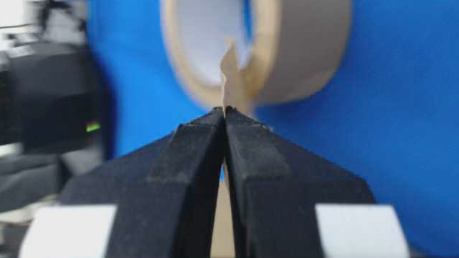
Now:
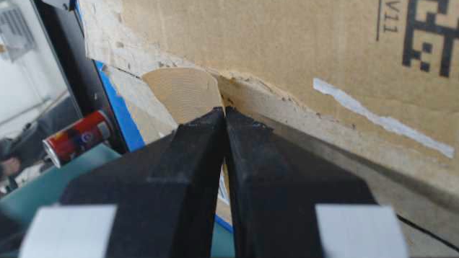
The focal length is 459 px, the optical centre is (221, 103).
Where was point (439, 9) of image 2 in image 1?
out of view
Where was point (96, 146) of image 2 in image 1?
out of view
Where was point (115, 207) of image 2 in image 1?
on the gripper
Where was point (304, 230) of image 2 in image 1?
on the gripper
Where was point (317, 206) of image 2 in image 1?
on the gripper
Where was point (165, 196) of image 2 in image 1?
on the gripper
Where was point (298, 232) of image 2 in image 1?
on the gripper
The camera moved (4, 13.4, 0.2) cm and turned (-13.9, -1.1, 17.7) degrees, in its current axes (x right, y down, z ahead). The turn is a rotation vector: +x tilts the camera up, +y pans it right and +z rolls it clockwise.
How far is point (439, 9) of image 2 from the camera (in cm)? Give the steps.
In image 1: out of view, so can't triangulate
Depth ~ 8.3 cm
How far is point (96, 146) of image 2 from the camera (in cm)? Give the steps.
In image 1: out of view, so can't triangulate
Depth ~ 84.8 cm
